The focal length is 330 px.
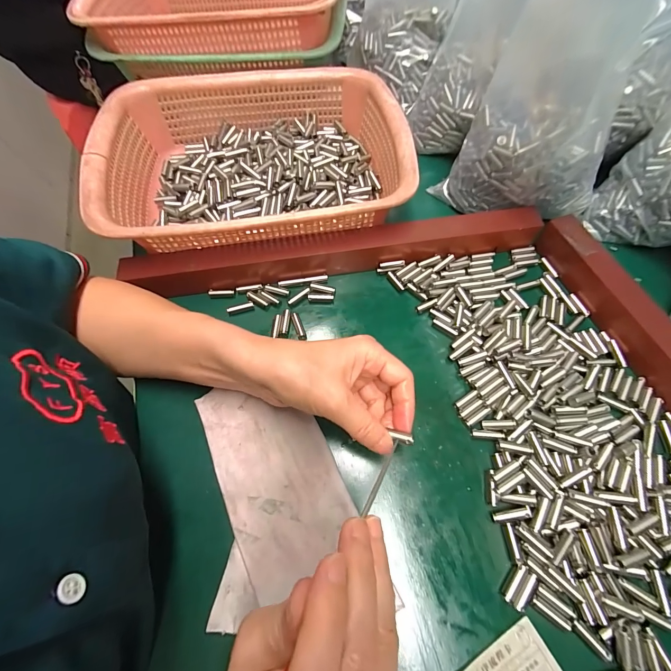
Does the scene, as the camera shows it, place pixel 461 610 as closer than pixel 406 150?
Yes

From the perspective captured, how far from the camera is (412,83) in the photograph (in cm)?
39.5

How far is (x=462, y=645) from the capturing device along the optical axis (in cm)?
21.7

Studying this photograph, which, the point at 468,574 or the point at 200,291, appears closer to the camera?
the point at 468,574

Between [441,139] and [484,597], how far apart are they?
43.7 cm

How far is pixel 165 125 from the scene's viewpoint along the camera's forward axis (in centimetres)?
38.1

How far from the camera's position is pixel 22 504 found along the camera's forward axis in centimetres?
13.8

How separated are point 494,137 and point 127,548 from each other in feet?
1.29

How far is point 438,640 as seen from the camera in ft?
0.72

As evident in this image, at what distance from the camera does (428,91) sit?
365 millimetres

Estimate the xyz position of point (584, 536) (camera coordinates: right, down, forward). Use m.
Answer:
(0.170, 0.136, 0.226)

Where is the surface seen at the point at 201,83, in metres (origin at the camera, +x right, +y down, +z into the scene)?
(-0.146, -0.276, 0.361)

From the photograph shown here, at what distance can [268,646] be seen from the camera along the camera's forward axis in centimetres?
13.5

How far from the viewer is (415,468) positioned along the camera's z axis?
0.26m

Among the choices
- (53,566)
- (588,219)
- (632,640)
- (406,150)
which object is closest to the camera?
(53,566)

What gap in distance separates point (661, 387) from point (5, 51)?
142.5 cm

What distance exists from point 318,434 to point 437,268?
0.20 m

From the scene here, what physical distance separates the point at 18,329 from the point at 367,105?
385 millimetres

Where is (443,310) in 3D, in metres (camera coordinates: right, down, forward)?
(0.103, -0.024, 0.313)

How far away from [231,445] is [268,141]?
1.079 ft

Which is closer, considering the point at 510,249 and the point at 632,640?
the point at 632,640

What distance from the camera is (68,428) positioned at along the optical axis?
166mm

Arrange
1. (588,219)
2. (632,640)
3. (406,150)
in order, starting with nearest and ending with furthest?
(632,640) < (406,150) < (588,219)
